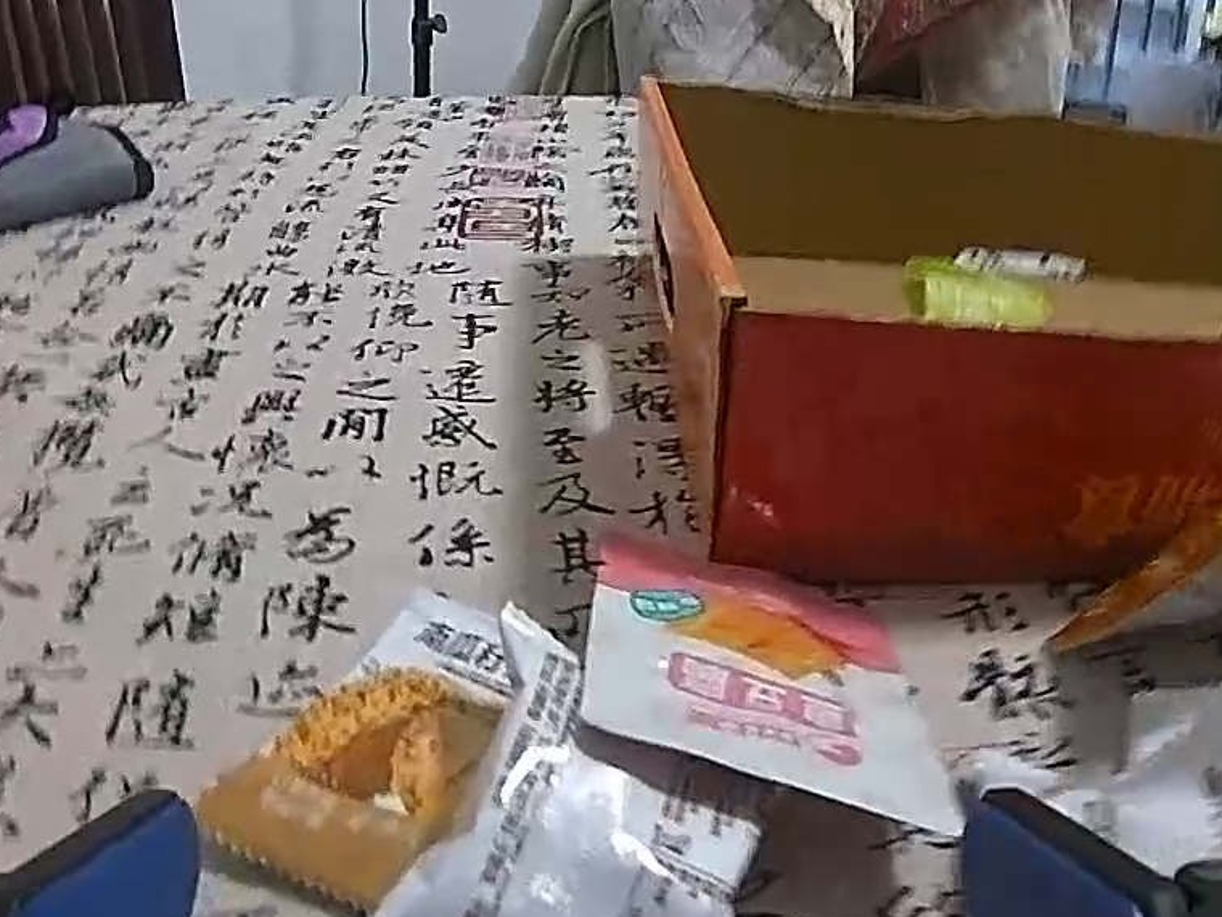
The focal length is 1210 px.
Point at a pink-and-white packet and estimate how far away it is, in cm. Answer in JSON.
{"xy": [756, 705], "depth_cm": 21.6}
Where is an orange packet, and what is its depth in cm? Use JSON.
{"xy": [338, 769], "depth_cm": 21.0}
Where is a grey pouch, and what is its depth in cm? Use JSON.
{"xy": [32, 174], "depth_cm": 51.4}
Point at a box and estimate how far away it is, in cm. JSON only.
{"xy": [1078, 464], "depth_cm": 26.4}
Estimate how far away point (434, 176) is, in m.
0.552
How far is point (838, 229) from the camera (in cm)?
46.4
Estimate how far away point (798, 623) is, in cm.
25.6
